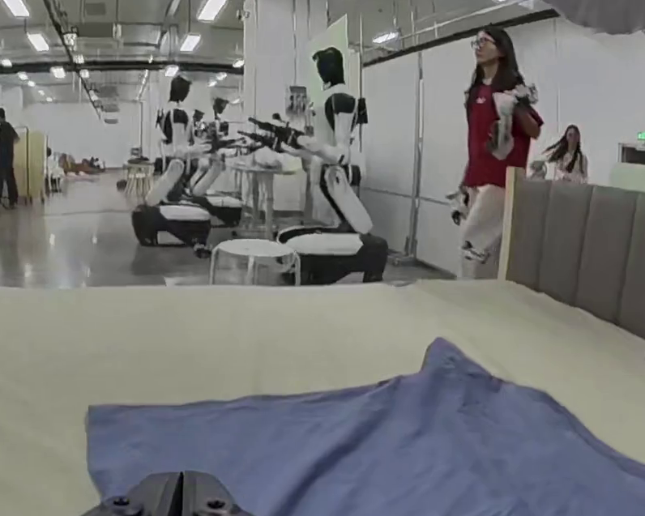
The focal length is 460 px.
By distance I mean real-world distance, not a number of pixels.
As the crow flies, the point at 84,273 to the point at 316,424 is 2.99 meters.
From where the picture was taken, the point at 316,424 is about 0.55 meters away.
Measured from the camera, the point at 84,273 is 3.01 meters away.
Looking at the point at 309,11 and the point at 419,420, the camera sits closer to the point at 419,420.
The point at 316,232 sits 3.14 meters from the camera.
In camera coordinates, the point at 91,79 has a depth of 6.96 meters.
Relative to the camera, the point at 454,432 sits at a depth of 0.56 meters.
